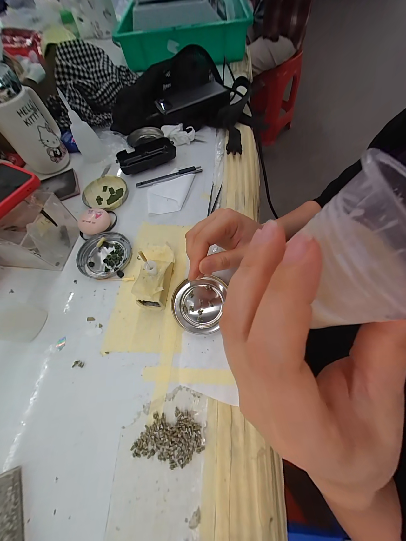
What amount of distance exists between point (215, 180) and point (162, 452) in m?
0.39

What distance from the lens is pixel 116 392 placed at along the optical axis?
0.22m

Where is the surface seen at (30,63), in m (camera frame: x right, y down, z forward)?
(-0.372, -0.446, 0.417)

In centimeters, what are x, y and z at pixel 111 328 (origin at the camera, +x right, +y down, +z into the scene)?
(-12.0, 7.5, 25.2)

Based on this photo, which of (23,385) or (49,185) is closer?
(23,385)

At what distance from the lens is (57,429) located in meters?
0.21

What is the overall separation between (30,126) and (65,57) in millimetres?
300

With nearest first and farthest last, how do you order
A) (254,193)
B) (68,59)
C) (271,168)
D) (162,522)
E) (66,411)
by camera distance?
(162,522)
(66,411)
(254,193)
(68,59)
(271,168)

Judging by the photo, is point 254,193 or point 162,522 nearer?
point 162,522

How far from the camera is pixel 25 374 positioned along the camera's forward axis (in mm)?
234

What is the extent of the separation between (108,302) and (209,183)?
266 millimetres

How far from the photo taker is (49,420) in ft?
0.69

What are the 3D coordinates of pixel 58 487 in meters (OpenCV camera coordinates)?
(-0.141, 0.211, 0.188)

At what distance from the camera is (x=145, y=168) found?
1.222 feet

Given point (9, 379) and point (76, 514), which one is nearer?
point (76, 514)

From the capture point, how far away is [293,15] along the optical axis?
1070mm

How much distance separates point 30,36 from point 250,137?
59.1 cm

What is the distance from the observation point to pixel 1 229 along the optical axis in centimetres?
26.3

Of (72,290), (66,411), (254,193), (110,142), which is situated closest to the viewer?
(66,411)

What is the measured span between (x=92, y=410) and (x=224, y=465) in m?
0.15

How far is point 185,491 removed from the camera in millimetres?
183

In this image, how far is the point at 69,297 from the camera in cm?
27.3

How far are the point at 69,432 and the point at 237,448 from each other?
17.8 cm
